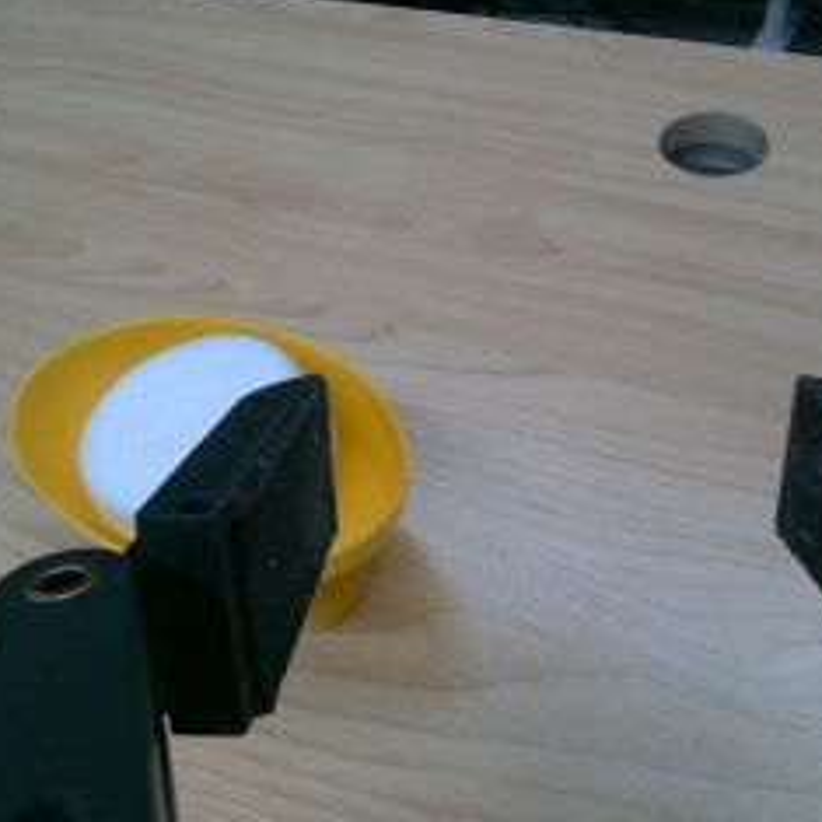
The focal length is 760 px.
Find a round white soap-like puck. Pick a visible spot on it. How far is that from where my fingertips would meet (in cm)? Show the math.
Where the fingertips would meet: pixel (555, 460), depth ~ 11.2 cm
Round white soap-like puck: pixel (173, 393), depth ~ 20.8 cm
Ahead = object depth - fingertip depth = 20.8 - 11.2 = 9.6 cm
Right of the fingertips ~ -9.7 cm
Down from the fingertips ~ -1.1 cm
Total distance = sqrt(ahead**2 + right**2 + down**2) = sqrt(9.6**2 + (-9.7)**2 + (-1.1)**2) = 13.7 cm
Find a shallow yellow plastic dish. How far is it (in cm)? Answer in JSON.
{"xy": [78, 376], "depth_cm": 23.2}
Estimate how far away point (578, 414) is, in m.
0.27
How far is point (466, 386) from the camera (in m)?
0.28
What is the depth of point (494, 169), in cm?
35.5
